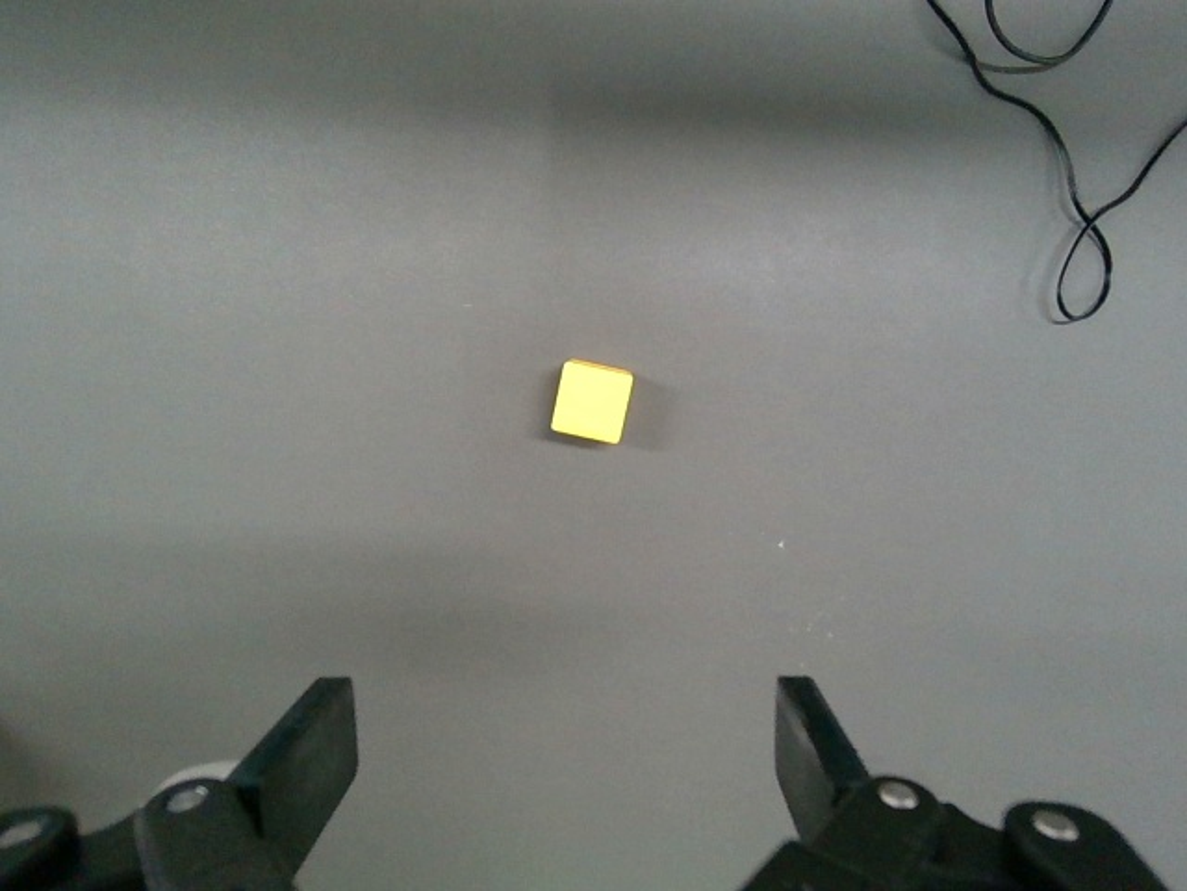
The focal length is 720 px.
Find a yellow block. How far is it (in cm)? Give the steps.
Pixel: (596, 390)
Endpoints: (584, 436), (600, 363)
Span in the image = √((600 - 584)² + (436 - 363)²) = 75 px
Real span ≈ 5.3 cm
Depth = focal length · real span / span in the image = 720 · 5.3 / 75 = 50.9 cm
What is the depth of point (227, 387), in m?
0.57
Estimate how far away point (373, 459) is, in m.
0.57
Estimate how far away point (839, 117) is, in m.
0.53
